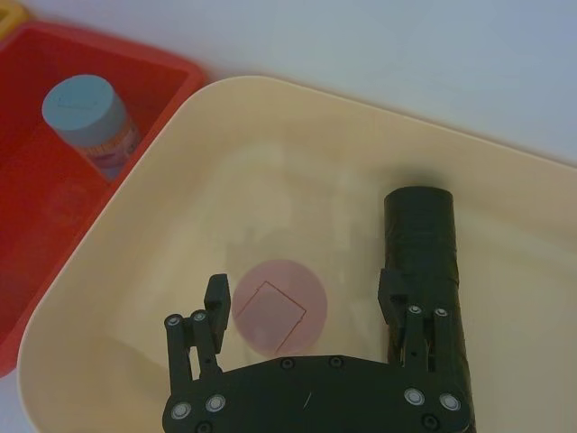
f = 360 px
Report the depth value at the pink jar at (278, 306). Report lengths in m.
about 0.262 m
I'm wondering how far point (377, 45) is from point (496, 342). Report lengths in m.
about 0.215 m
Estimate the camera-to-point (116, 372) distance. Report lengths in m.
about 0.241 m
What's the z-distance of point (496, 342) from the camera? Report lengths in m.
about 0.246 m
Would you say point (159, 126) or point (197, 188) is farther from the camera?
point (197, 188)
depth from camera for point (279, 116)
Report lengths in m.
about 0.277 m
